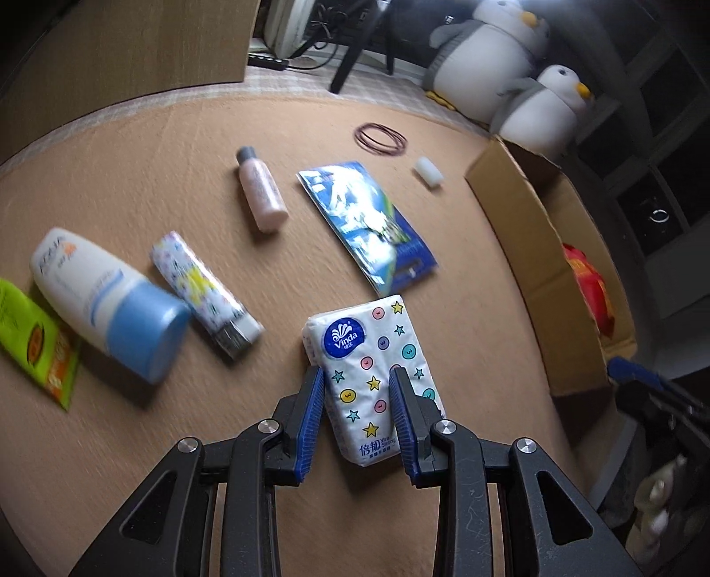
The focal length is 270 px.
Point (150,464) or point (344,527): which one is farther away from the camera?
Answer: Point (344,527)
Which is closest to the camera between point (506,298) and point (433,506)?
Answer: Point (433,506)
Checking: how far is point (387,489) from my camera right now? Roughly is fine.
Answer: ~13 centimeters
